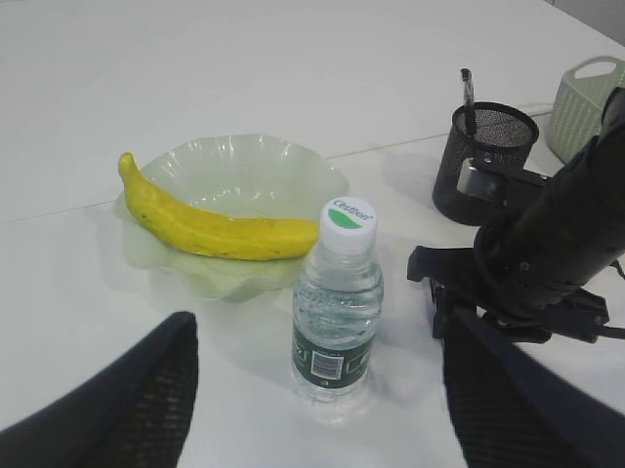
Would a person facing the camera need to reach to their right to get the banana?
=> Yes
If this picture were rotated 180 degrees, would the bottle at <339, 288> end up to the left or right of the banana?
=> Left
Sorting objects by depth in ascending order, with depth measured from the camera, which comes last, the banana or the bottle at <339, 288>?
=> The banana
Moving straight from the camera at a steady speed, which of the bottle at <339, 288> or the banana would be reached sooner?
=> The bottle
